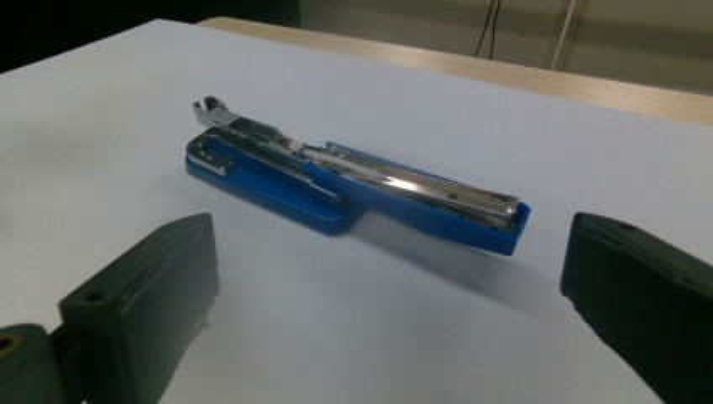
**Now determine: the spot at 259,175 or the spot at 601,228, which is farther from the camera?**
the spot at 259,175

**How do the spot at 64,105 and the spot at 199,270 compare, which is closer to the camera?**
the spot at 199,270

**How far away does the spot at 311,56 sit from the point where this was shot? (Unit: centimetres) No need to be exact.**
about 38 cm

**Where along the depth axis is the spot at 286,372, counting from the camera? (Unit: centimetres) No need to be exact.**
about 15 cm

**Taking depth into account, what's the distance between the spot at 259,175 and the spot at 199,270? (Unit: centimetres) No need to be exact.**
about 15 cm

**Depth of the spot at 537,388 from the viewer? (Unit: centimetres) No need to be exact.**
about 14 cm

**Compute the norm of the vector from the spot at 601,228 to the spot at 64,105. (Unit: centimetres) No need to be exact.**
about 43 cm

